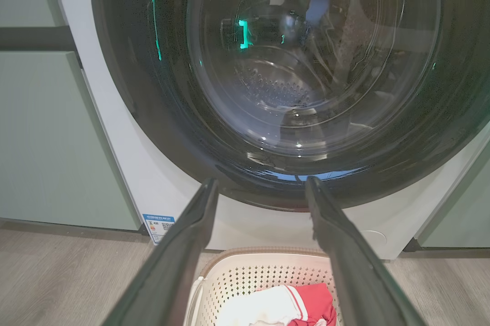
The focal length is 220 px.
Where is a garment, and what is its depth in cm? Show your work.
Location: (294, 306)
Edge pixels: (224, 304), (331, 304)
Span in pixels = 331 - 224 = 107 px
True span ≈ 21.6 cm
Depth = focal length × true span / span in pixels = 220 × 21.6 / 107 = 44.4 cm
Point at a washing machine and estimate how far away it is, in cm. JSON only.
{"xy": [258, 93], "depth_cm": 33.4}
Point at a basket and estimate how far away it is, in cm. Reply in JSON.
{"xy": [248, 270], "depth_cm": 43.9}
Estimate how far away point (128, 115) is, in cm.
33.5
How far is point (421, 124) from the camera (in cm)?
29.6
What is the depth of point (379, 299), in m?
0.056
